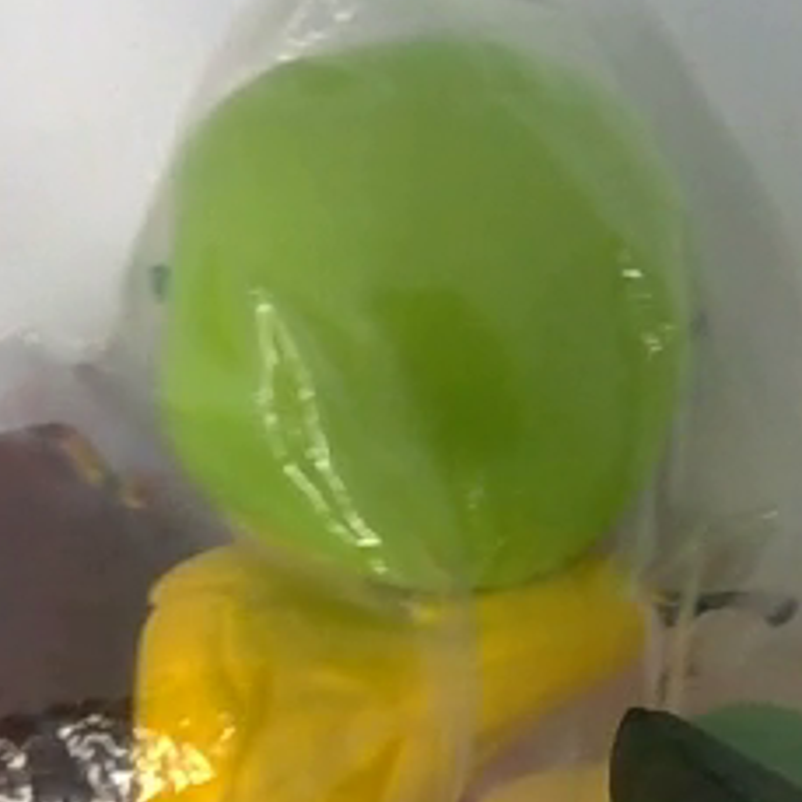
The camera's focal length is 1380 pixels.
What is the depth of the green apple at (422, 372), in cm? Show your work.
Real size: about 7.4 cm
Opposite edges: (422, 40), (422, 590)
Apparent size = 590 - 40 = 550 px
Distance from the camera = focal length * real size / apparent size = 1380 * 7.4 / 550 = 18.6 cm
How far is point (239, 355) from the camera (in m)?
0.181
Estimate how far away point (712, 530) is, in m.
0.223
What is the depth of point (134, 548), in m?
0.239
